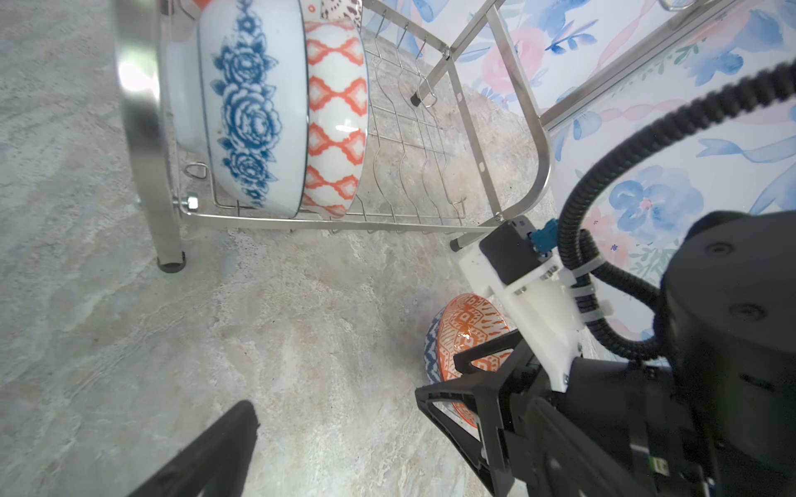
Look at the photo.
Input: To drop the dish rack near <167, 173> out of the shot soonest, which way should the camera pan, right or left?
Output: right
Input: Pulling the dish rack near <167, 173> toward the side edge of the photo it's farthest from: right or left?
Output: right
